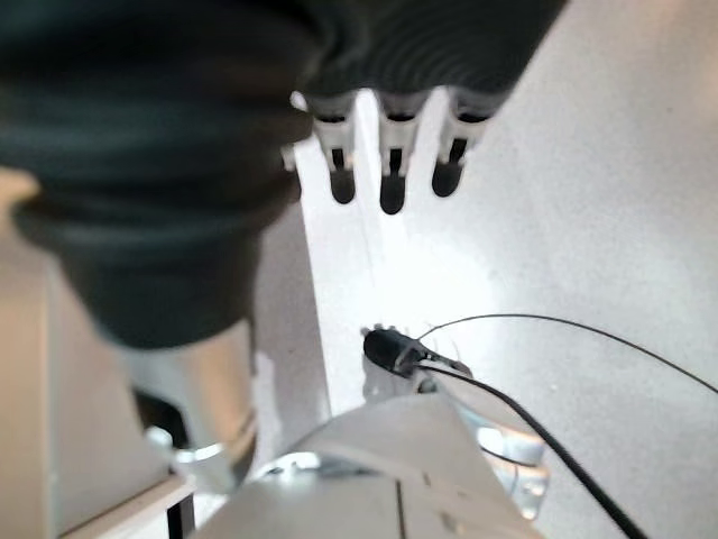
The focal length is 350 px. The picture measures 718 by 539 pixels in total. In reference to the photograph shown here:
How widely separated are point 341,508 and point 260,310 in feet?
1.971

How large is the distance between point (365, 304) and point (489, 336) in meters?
0.218

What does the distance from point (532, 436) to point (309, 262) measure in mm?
494

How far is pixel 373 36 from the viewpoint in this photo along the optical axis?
6.4cm

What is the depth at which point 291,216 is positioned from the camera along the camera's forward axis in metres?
0.700

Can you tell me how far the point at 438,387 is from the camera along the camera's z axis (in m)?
0.311

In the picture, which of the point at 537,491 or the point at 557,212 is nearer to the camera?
the point at 537,491

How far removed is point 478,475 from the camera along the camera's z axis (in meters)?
0.143

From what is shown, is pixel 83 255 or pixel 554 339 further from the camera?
pixel 554 339

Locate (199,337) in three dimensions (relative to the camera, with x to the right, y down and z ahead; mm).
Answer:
(-32, 11, 80)

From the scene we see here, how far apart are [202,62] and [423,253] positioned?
2.038ft

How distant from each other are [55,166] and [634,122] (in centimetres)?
86.2

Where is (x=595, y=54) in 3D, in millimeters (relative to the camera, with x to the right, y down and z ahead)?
(484, -445, 677)

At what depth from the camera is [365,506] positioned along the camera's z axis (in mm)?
91

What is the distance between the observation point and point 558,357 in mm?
578

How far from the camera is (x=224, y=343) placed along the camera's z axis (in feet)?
0.278

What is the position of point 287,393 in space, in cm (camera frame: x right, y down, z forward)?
(-9.7, 19.0, 63.0)

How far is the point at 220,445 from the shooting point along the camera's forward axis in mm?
103

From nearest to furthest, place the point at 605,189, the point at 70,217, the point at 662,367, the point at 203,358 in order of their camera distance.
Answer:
the point at 70,217, the point at 203,358, the point at 662,367, the point at 605,189

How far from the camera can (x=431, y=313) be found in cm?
62.2

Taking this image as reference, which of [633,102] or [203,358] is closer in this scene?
[203,358]

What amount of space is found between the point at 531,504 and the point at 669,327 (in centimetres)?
51.9

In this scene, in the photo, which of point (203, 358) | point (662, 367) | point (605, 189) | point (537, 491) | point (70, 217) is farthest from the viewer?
point (605, 189)
